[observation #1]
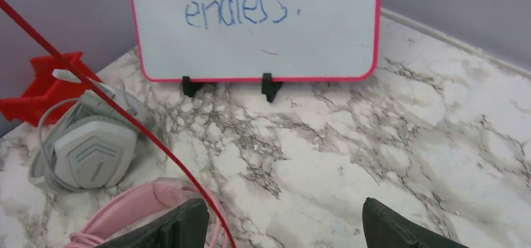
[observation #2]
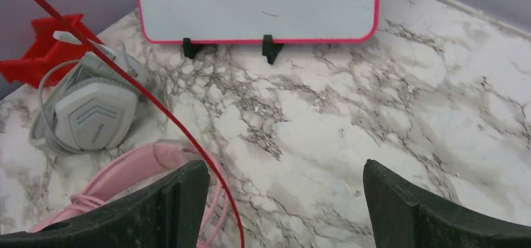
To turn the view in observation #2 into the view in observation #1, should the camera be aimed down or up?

up

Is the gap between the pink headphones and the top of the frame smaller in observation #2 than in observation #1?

yes

